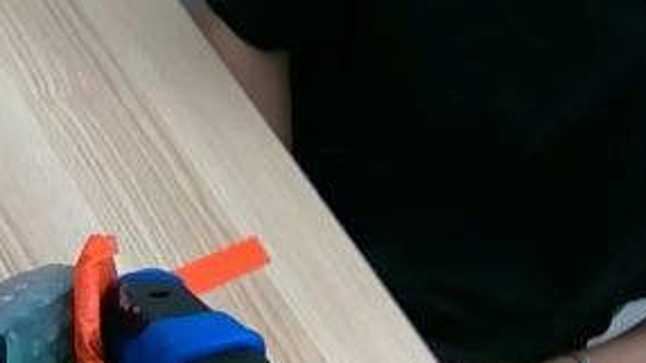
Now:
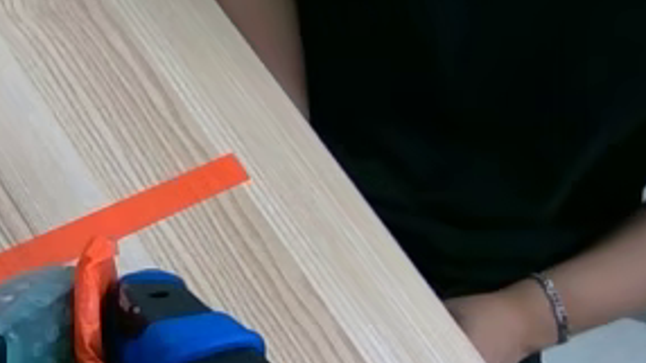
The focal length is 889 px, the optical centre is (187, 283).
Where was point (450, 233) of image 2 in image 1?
[461, 315]
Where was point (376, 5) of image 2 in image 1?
[395, 96]
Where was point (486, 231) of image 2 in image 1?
[496, 314]
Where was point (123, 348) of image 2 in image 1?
on the gripper
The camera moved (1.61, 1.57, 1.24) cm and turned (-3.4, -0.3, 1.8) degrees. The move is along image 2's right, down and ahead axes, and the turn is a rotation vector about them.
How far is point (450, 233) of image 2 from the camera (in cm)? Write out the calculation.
Match in image 1: (461, 315)
Lens distortion: small
Corrected for the turn = (461, 315) rotated by (3.4, 0.3, -1.8) degrees = (466, 254)
Disparity in y = 254 − 233 = 21 px
Pixels from centre = 254 − 283 = -29 px
Depth = (focal length × move down − pixels from centre × move ahead) ÷ disparity = (889 × 1.57 − (-29) × 1.24) ÷ 21 = (1395.73 − (-35.96)) ÷ 21 = 1431.69 ÷ 21 = 68.2 cm
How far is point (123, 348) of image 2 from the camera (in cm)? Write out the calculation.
Match in image 1: it moves with the camera, so can't triangulate
Depth ≈ 11.7 cm
